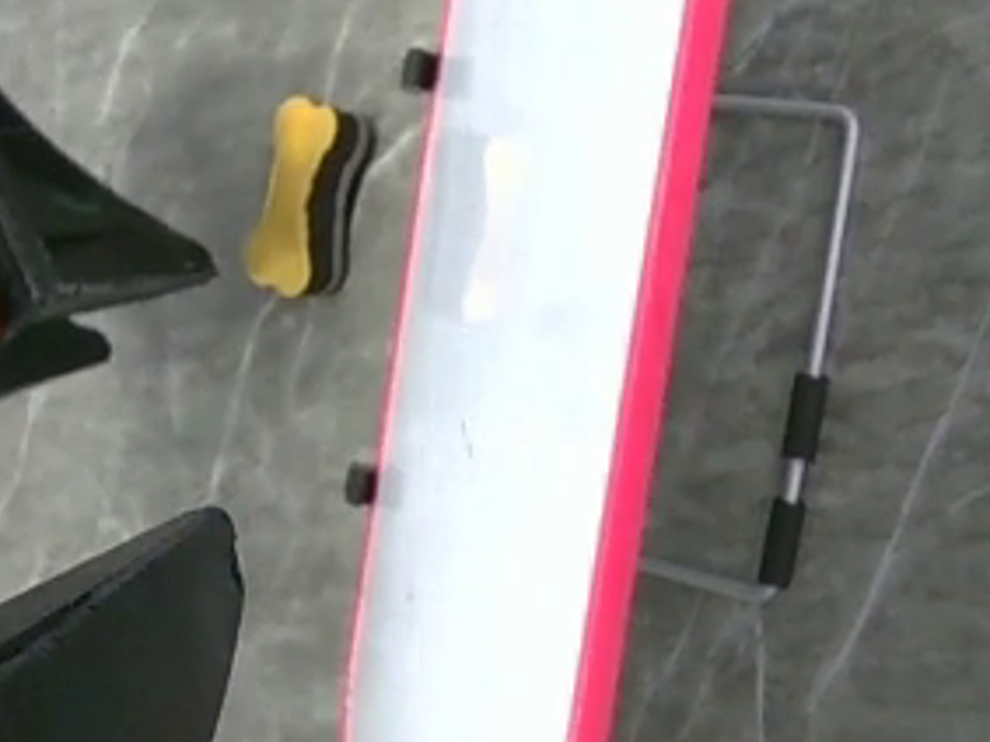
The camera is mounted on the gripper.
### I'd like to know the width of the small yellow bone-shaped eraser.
3.4 centimetres

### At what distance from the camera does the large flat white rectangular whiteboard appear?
27.8 centimetres

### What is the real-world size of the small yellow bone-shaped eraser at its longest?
7.6 centimetres

